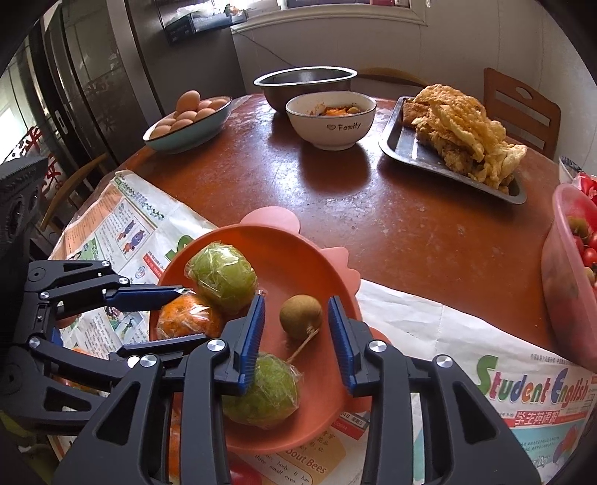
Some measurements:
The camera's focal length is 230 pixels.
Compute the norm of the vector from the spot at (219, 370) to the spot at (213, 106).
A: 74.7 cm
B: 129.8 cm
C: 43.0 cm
C
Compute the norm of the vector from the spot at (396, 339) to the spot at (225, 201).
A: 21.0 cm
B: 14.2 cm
A
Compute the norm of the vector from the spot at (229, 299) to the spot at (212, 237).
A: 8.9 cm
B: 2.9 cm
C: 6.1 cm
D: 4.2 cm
C
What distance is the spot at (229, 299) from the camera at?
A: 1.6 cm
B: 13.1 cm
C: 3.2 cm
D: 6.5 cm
B
